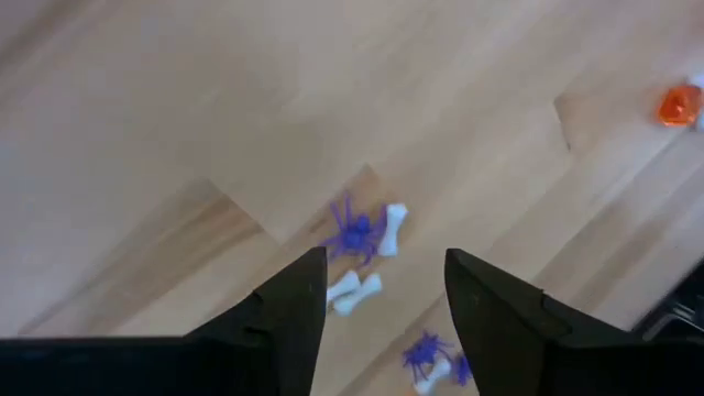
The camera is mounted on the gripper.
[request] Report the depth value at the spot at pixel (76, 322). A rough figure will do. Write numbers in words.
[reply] thirteen centimetres
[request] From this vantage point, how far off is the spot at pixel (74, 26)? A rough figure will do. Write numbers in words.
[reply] ten centimetres
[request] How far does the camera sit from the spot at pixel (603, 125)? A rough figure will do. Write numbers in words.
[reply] twenty centimetres
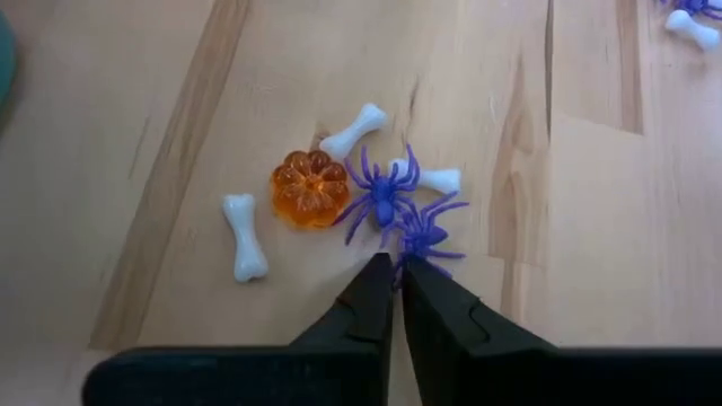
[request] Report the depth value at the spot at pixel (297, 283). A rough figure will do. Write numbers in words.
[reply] eleven centimetres
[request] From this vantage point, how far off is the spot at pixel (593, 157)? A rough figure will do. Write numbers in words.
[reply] fourteen centimetres
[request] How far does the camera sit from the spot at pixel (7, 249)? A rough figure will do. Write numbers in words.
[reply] nine centimetres
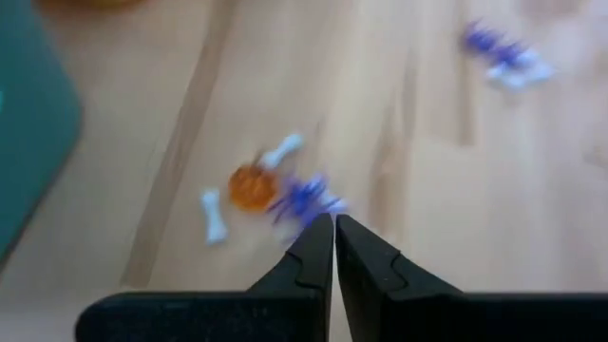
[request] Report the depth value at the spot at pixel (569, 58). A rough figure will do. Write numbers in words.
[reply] twenty-four centimetres
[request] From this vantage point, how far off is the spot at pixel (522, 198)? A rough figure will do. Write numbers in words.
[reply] nineteen centimetres
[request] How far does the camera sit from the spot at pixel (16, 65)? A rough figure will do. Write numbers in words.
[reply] ten centimetres
